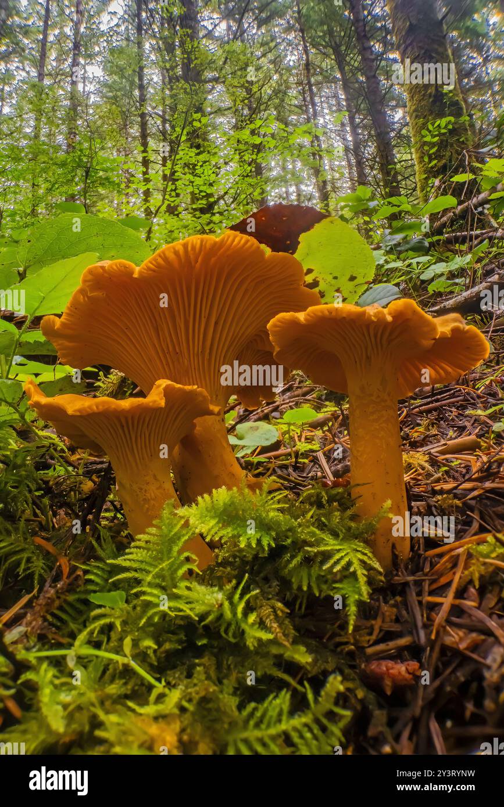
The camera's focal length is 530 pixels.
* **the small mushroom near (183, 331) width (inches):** 3.2
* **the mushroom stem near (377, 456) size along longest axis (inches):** 2.4
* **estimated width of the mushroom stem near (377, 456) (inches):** 0.6
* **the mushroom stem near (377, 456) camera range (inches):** 6.3
